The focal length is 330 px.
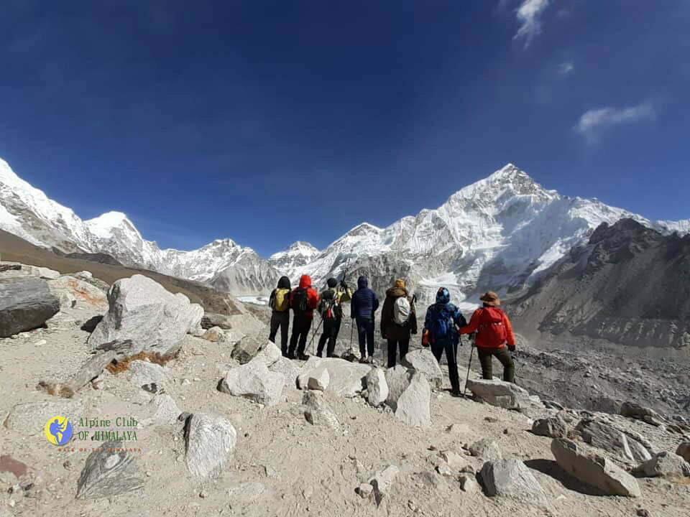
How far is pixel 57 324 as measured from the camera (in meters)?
6.43

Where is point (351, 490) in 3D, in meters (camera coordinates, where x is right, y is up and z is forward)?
(0.07, -2.61, 3.73)

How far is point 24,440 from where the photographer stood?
3477mm

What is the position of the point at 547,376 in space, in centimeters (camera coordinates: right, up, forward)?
(1845, -1078, 3014)

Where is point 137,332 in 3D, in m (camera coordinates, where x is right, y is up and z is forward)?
(-3.72, -1.32, 5.93)

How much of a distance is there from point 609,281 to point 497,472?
90233mm

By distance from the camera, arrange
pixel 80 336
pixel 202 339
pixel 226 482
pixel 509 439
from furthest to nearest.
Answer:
1. pixel 202 339
2. pixel 80 336
3. pixel 509 439
4. pixel 226 482

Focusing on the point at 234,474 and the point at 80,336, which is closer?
the point at 234,474

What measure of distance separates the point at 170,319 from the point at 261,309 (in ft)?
213

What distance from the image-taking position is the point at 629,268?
7281 centimetres

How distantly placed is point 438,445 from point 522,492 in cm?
135

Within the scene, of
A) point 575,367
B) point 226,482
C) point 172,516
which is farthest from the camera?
point 575,367

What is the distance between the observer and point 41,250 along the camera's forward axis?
7312cm

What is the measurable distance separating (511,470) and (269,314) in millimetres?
62744

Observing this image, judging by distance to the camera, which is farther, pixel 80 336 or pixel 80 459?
pixel 80 336

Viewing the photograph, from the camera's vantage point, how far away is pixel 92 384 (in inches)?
189

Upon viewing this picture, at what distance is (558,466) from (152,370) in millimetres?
6156

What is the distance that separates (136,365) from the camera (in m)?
5.42

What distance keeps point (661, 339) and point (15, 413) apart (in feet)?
226

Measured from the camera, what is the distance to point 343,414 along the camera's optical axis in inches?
213

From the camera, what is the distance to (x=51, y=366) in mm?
4883

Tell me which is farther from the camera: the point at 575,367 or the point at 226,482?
the point at 575,367

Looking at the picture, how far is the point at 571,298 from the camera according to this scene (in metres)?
76.4
